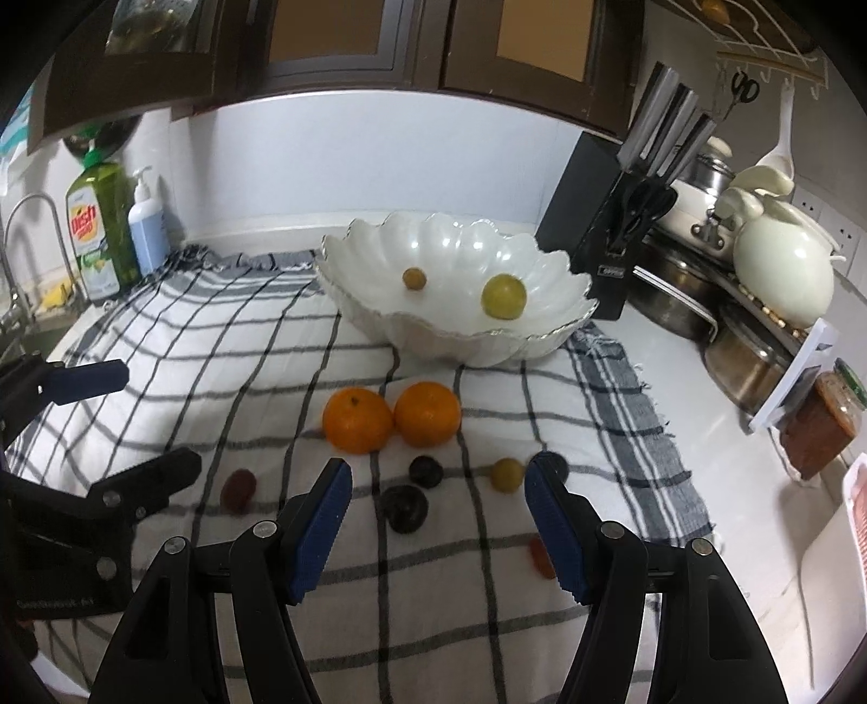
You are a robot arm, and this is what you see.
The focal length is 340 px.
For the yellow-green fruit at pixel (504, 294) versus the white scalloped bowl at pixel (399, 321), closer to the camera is the white scalloped bowl.
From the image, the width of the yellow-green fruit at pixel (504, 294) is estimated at 5 centimeters.
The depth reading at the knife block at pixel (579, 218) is 35 centimeters.
